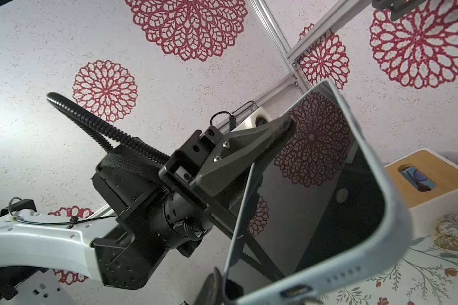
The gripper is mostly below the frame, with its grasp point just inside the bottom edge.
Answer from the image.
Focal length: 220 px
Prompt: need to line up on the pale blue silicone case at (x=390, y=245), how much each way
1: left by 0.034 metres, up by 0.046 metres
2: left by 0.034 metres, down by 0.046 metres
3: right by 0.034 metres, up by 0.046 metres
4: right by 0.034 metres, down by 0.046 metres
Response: 3

